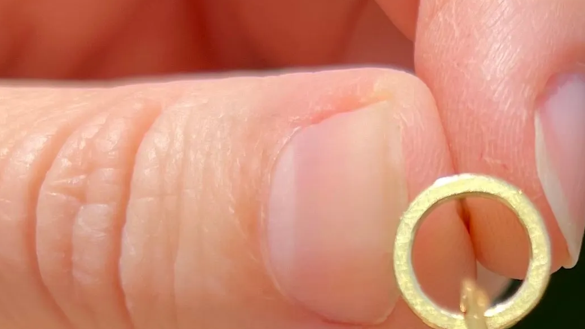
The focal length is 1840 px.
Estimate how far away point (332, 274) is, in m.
0.130
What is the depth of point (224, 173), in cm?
12.9
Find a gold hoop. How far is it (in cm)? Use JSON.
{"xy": [533, 267], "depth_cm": 12.8}
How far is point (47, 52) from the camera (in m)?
0.191
